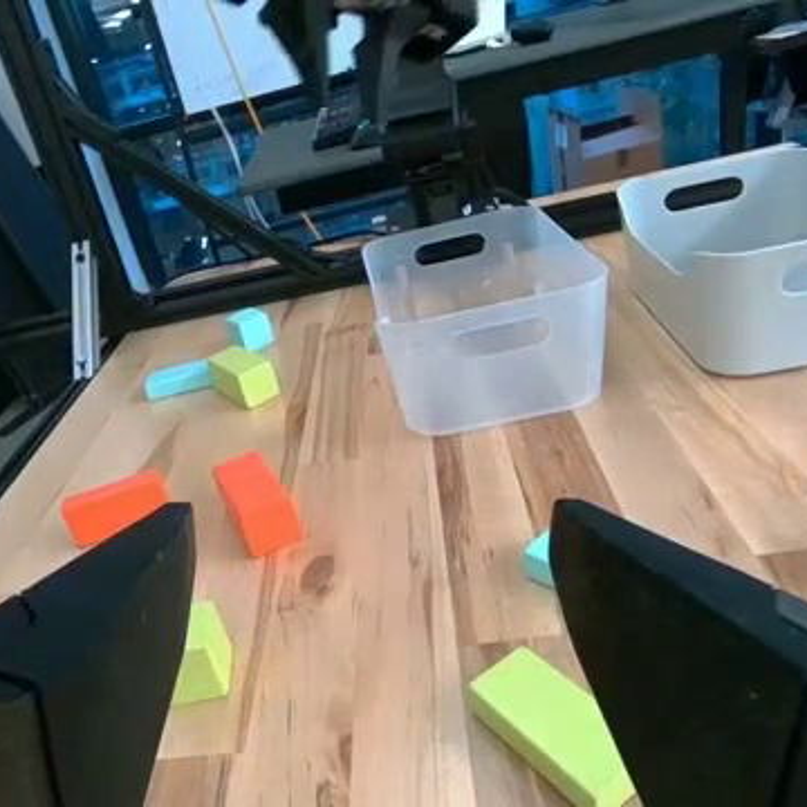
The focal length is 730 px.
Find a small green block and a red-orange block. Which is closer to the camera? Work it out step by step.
Small green block: at (205, 671), depth ≈ 31.2 cm
Red-orange block: at (256, 496), depth ≈ 40.2 cm
Compare the depths: 31.2 < 40.2
Closer to the camera: small green block
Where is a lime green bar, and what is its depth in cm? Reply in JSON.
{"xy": [534, 707], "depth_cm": 26.1}
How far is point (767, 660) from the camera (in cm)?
6.4
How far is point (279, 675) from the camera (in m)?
0.32
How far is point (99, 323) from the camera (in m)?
0.80
